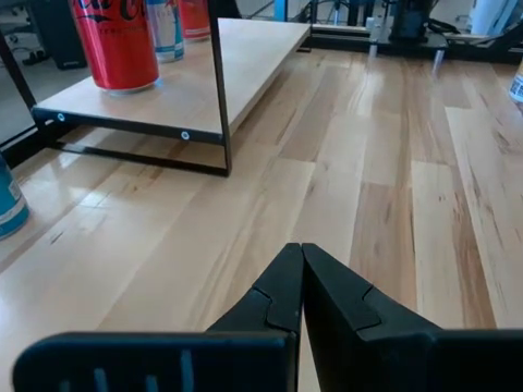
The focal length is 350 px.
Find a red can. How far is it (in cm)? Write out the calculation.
Pixel: (109, 20)
Edge pixels: (86, 49), (150, 35)
Size in the image = sqrt((150 - 86)**2 + (49 - 35)**2) = 66 px
Physical size ~ 6.1 cm
Distance = focal length * physical size / size in the image = 350 * 6.1 / 66 = 32.3 cm
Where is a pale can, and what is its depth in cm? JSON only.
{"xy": [165, 33], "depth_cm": 41.8}
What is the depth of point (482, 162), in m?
0.340
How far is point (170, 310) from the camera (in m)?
0.213
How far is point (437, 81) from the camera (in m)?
0.512
